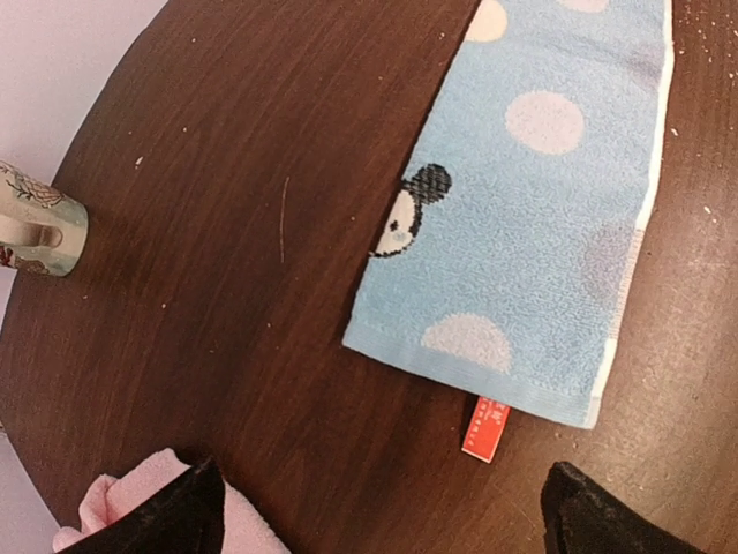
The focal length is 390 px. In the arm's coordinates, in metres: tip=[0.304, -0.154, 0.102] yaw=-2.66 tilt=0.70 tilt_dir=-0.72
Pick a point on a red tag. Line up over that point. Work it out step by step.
Red tag: at (486, 429)
Spot straight below the gripper: (437, 438)
Gap right in the image ≈ 0.024 m
Gap up in the image ≈ 0.005 m
Image right, in the arm's axes = (cos(yaw), sin(yaw)) = (cos(-2.66), sin(-2.66)) = (-0.886, -0.463)
Image up, in the arm's axes = (-sin(yaw), cos(yaw)) = (0.463, -0.886)
Move = gap right × image right + gap up × image up = 0.024 × (-0.886, -0.463) + 0.005 × (0.463, -0.886) = (-0.019, -0.016) m
New position = tip + move = (0.304, -0.154) + (-0.019, -0.016) = (0.285, -0.170) m
Distance to move = √((-0.019)² + (-0.016)²) = 0.025 m
Lined up to begin with (within 0.02 m)? 0.025 ≥ 0.02, so no
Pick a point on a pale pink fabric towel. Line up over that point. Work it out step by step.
Pale pink fabric towel: at (111, 496)
Spot straight below the gripper: (437, 438)
Gap right in the image ≈ -0.221 m
Gap up in the image ≈ -0.071 m
Image right, in the arm's axes = (cos(yaw), sin(yaw)) = (cos(-2.66), sin(-2.66)) = (-0.886, -0.463)
Image up, in the arm's axes = (-sin(yaw), cos(yaw)) = (0.463, -0.886)
Move = gap right × image right + gap up × image up = -0.221 × (-0.886, -0.463) + (-0.071) × (0.463, -0.886) = (0.163, 0.165) m
New position = tip + move = (0.304, -0.154) + (0.163, 0.165) = (0.467, 0.011) m
Distance to move = √(0.163² + 0.165²) = 0.232 m
Lined up to begin with (within 0.02 m)? 0.232 ≥ 0.02, so no
